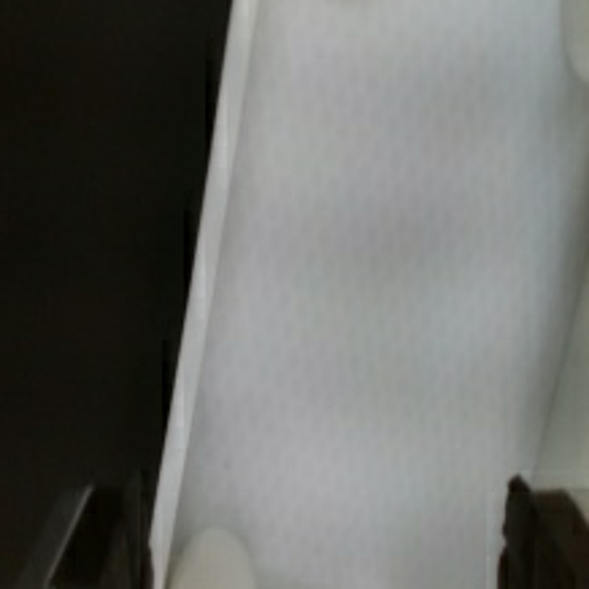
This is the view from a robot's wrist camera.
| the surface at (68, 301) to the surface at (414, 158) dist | 12.8 centimeters |
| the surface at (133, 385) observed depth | 15.8 centimeters |
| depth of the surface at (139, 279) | 15.4 centimeters |
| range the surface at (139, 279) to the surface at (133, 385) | 2.2 centimeters |
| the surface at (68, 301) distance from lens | 15.1 centimeters |
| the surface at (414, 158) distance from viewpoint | 15.9 centimeters |
